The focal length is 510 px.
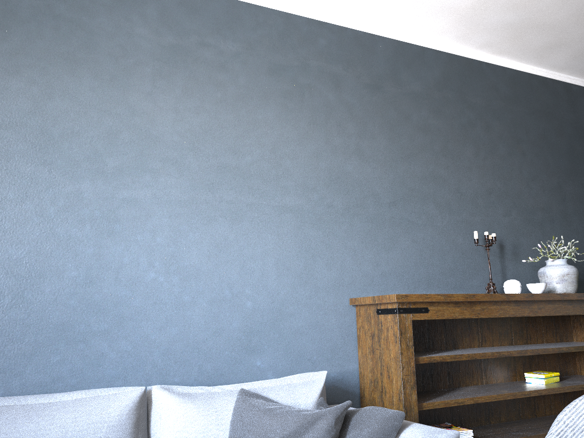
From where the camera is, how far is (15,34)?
2.46 metres

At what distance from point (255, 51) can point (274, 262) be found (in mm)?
1269

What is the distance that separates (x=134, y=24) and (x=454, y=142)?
7.30 feet

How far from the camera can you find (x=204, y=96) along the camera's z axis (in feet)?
9.27

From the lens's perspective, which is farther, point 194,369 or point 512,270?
point 512,270

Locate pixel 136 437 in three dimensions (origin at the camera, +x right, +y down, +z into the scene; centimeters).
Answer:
(-64, 87, 208)

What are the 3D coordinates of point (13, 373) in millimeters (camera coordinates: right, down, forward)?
(-1216, 642, 2212)

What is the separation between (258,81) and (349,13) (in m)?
0.83

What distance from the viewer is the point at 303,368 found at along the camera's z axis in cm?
279

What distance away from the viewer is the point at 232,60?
294 cm

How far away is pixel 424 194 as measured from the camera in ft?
11.0

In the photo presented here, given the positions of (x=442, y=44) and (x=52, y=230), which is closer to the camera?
(x=52, y=230)

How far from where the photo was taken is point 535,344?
11.2 ft

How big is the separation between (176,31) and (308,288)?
1.62 metres

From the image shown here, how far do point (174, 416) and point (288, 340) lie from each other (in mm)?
824

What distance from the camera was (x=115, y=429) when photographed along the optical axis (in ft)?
6.59

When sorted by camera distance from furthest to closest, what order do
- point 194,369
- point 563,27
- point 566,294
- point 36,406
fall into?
point 563,27
point 566,294
point 194,369
point 36,406

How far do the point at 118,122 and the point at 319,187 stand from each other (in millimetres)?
1179

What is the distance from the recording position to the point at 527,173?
383 centimetres

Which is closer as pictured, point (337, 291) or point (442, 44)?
point (337, 291)

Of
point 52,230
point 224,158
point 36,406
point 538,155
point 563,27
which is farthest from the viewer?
point 538,155

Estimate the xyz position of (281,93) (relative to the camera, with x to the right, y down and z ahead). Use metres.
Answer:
(-0.06, -0.80, 3.04)

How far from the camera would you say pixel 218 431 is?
2132mm
